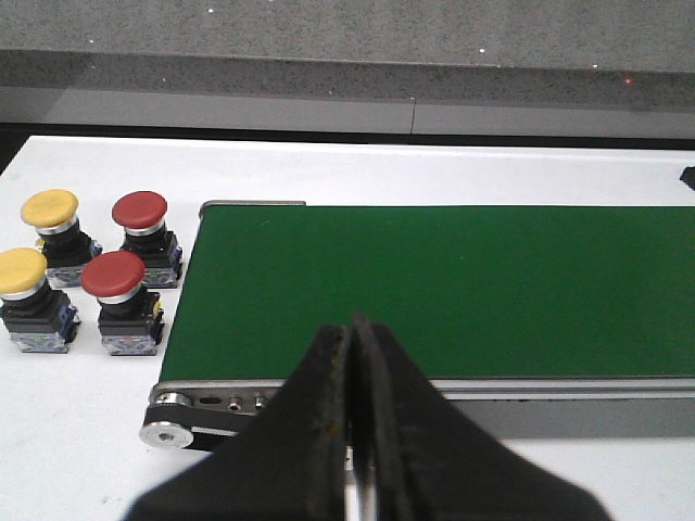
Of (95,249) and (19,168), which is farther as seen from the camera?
(19,168)

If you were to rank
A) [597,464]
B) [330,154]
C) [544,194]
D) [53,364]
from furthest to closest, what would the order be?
[330,154] > [544,194] > [53,364] > [597,464]

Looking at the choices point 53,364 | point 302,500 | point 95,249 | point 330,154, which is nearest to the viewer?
point 302,500

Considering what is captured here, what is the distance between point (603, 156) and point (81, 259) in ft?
1.715

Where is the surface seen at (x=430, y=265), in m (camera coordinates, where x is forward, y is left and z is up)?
(0.364, -0.056, -0.020)

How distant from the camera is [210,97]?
1.818 feet

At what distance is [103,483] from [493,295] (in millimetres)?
264

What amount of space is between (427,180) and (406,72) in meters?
0.110

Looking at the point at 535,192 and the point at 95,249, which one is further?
the point at 535,192

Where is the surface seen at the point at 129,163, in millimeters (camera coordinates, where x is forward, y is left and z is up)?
(548, 224, 75)

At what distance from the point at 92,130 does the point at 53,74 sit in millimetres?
69

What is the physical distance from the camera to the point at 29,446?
333mm

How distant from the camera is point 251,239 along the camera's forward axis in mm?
377

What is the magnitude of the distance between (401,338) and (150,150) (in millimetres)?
373

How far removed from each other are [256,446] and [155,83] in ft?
1.766

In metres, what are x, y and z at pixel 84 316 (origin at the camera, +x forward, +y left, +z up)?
(0.407, 0.200, -0.061)

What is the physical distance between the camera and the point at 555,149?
1.943 feet

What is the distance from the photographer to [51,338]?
36.8 centimetres

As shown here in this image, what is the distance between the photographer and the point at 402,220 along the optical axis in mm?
396

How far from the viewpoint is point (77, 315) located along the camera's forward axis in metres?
0.406

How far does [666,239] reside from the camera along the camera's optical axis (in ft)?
1.278

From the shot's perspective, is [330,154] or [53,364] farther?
[330,154]

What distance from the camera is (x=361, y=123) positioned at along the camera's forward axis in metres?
0.579
